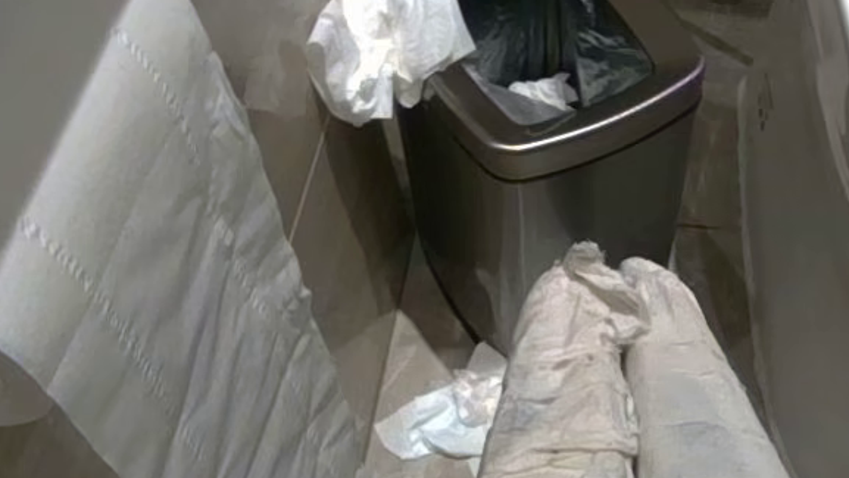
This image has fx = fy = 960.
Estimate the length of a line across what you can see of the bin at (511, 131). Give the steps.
True span ≈ 22.5 cm
Edge pixels: (404, 150), (697, 101)
Span in pixels = sqrt((697 - 404)^2 + (150 - 101)^2) = 297 px
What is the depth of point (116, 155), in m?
0.228
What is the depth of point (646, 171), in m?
0.682
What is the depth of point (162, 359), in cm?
25.8
